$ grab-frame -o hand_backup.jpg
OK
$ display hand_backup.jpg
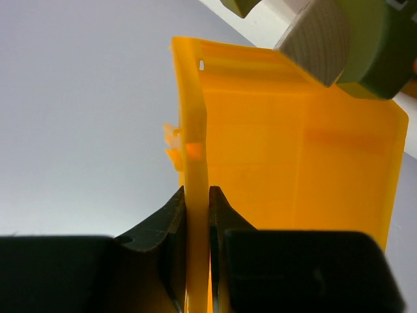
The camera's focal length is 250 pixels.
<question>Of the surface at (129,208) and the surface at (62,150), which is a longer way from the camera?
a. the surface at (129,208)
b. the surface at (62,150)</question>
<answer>a. the surface at (129,208)</answer>
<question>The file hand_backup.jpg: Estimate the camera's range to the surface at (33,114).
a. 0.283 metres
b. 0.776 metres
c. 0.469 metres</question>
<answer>c. 0.469 metres</answer>
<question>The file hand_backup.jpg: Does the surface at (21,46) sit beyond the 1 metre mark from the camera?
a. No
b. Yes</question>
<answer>a. No</answer>
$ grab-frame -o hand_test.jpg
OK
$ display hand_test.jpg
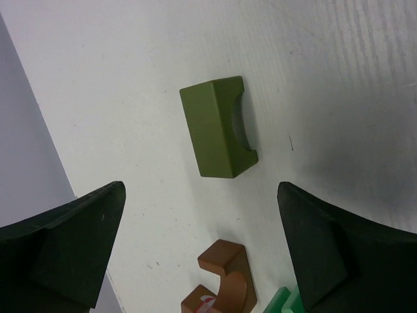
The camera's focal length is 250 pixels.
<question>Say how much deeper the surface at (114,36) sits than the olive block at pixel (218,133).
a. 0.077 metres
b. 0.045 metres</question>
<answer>a. 0.077 metres</answer>
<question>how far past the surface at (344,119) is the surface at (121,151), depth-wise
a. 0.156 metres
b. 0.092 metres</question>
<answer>a. 0.156 metres</answer>
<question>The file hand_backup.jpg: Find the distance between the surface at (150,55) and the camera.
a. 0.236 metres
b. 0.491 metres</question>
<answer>b. 0.491 metres</answer>
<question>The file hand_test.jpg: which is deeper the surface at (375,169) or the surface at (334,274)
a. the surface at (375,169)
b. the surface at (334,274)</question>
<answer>a. the surface at (375,169)</answer>
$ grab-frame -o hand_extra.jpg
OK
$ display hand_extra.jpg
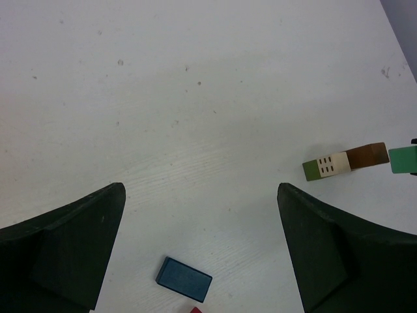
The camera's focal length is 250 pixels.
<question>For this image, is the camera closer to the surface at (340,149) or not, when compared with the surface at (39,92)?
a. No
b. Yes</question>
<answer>a. No</answer>
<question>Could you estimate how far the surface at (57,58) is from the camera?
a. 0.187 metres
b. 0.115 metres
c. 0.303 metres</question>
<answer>c. 0.303 metres</answer>
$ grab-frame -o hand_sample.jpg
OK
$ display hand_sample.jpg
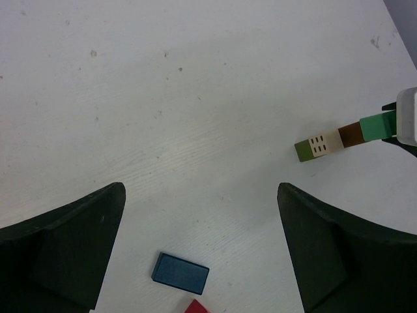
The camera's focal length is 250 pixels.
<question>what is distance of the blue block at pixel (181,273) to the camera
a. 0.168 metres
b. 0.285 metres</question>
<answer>b. 0.285 metres</answer>
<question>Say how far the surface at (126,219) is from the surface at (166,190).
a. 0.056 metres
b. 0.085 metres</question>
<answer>a. 0.056 metres</answer>
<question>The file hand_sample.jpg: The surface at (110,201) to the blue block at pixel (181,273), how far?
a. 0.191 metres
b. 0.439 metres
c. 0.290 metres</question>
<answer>a. 0.191 metres</answer>
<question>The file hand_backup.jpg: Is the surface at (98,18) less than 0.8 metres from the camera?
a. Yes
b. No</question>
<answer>a. Yes</answer>
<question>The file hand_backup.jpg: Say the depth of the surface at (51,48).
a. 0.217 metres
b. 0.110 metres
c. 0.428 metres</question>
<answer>c. 0.428 metres</answer>
